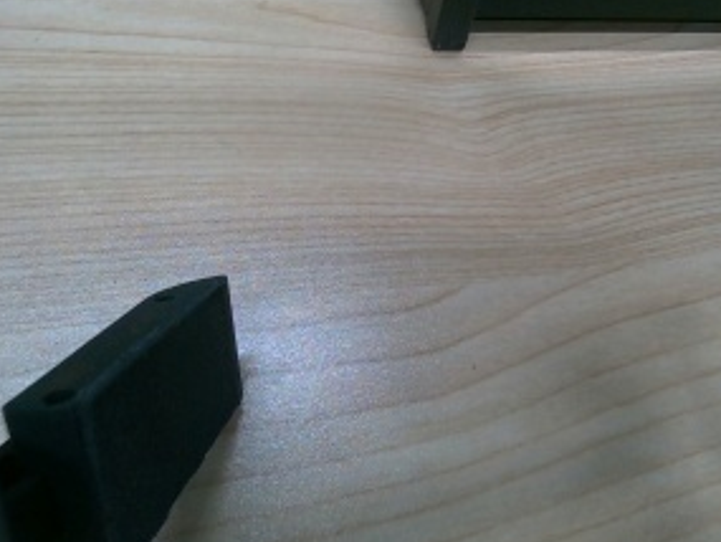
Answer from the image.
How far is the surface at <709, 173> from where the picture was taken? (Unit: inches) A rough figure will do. approx. 7 inches
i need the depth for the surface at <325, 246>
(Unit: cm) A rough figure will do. approx. 15 centimeters
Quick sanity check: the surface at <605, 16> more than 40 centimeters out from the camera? no
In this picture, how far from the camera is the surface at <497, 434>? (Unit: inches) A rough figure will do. approx. 5 inches
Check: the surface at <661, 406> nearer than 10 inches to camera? yes
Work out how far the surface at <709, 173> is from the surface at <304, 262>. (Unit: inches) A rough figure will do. approx. 5 inches
